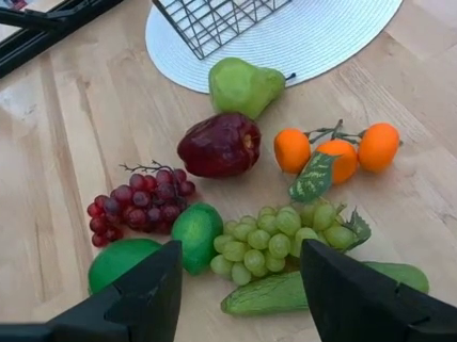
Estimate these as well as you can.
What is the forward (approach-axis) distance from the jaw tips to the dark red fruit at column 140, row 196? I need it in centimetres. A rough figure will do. About 24 cm.
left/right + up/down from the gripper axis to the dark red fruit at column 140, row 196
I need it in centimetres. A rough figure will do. Move the gripper 8 cm left and 7 cm down.
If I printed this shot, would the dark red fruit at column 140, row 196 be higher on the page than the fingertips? Yes.
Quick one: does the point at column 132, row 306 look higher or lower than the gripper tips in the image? The point at column 132, row 306 is lower in the image.
